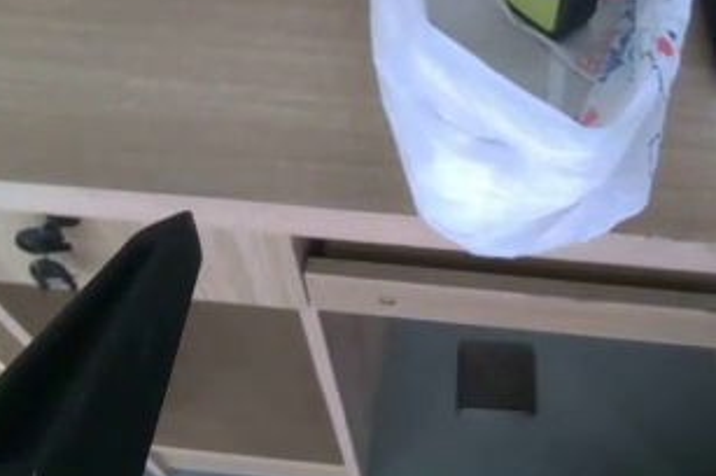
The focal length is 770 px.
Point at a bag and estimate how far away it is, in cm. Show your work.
Position in the image: (502, 148)
Edges: (374, 44), (679, 44)
Span in the image = 679 - 374 = 305 px
Actual span ≈ 14.1 cm
Depth = focal length · actual span / span in the image = 770 · 14.1 / 305 = 35.6 cm
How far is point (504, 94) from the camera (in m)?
0.318
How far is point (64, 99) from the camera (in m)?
0.463
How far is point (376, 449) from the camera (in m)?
1.080
